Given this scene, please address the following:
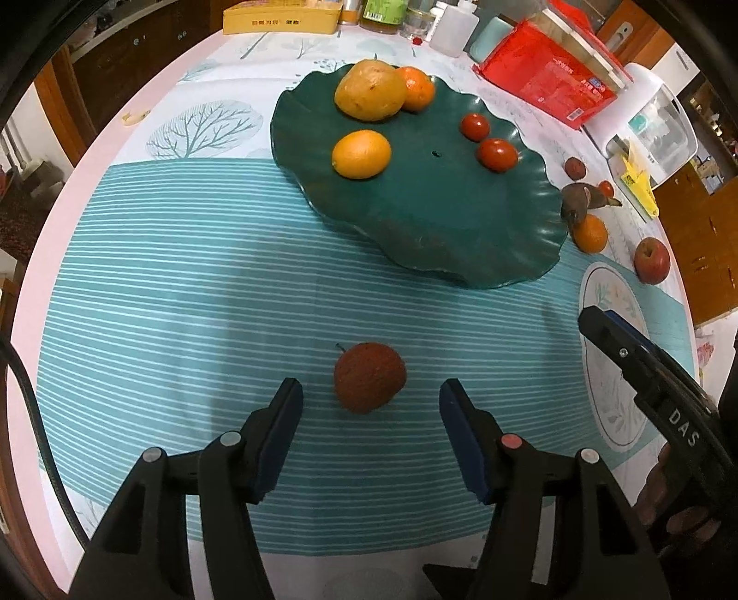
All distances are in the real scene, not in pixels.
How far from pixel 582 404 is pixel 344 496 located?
18.8cm

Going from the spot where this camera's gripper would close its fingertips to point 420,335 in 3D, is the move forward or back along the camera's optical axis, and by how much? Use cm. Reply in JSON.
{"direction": "forward", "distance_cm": 1.9}

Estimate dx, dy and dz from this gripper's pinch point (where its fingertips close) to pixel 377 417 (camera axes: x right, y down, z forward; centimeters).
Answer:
(0.5, 1.6, 0.1)

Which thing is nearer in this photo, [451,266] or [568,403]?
[451,266]

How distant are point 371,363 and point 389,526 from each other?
0.089m

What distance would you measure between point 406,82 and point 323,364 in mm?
228

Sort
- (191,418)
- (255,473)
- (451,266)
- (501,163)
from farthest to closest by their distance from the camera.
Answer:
1. (501,163)
2. (451,266)
3. (191,418)
4. (255,473)

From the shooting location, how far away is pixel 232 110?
0.565 feet

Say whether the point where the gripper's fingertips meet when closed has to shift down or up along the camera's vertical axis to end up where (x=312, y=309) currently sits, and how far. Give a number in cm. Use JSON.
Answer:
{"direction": "up", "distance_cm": 3.7}

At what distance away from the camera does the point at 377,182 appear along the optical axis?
171mm

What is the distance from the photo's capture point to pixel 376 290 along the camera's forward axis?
0.151 m

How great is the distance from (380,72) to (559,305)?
0.730 feet

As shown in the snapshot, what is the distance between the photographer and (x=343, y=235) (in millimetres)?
157

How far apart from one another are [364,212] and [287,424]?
0.371 ft

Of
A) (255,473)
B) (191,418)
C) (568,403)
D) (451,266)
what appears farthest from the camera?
(568,403)

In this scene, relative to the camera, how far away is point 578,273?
210 mm

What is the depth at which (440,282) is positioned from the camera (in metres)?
0.163

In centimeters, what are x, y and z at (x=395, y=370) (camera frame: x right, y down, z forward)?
(1.1, 2.4, 11.5)

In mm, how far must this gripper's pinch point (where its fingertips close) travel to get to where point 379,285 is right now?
55

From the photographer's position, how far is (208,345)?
0.121m

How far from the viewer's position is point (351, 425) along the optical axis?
12.7 cm

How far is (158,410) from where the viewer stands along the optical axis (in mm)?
105

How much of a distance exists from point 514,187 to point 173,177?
270mm

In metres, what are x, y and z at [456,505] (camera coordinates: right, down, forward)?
(0.049, 0.106, 0.125)

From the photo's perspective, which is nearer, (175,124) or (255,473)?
(255,473)

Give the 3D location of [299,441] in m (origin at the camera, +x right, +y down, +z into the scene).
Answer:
(-0.032, 0.059, 0.119)

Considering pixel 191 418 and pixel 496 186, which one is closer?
pixel 191 418
